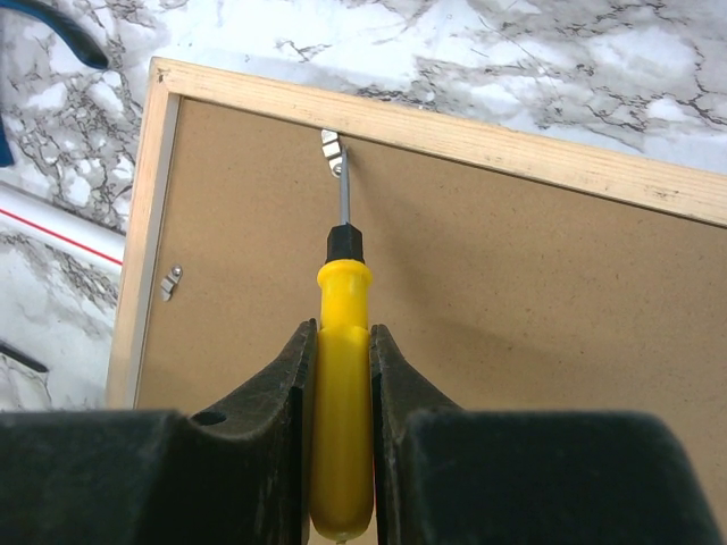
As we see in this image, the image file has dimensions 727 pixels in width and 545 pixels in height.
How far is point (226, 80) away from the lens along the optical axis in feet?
0.674

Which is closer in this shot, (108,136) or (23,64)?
(108,136)

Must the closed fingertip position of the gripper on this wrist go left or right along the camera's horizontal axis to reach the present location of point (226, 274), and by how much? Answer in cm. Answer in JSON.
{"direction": "left", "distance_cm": 6.5}

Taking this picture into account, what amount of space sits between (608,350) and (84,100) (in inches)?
13.92

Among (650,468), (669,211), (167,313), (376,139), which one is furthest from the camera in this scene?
(167,313)

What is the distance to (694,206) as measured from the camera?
15.6 cm

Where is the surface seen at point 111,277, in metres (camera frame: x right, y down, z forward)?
(-0.177, 0.001, 0.306)

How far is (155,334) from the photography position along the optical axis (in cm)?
24.8

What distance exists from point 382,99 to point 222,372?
0.169m

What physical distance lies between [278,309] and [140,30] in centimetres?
21.7

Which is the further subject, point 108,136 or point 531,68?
point 108,136

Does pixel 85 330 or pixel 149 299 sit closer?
pixel 149 299

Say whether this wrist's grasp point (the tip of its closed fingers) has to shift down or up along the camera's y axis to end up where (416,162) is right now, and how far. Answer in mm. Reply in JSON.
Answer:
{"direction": "up", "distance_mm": 69}

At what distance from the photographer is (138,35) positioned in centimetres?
28.8

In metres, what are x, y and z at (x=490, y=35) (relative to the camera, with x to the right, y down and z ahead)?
(0.061, -0.119, 0.218)

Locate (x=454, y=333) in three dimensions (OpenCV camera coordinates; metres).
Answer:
(0.038, 0.025, 0.195)

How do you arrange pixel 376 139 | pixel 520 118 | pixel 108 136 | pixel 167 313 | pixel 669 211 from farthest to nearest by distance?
pixel 108 136 → pixel 167 313 → pixel 520 118 → pixel 376 139 → pixel 669 211

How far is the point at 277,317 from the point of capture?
22.0cm

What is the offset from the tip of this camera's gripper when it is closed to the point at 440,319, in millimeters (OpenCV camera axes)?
(38, 0, 48)

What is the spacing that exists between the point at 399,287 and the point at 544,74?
0.407ft

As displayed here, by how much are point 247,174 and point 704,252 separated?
0.629 ft

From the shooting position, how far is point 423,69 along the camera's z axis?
0.229 meters

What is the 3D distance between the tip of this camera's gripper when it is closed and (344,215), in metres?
0.054

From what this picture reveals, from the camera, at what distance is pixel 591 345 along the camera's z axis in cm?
17.3

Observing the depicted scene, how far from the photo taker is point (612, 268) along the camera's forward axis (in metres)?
0.168

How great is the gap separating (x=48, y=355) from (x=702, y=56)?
438mm

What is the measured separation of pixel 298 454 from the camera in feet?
0.258
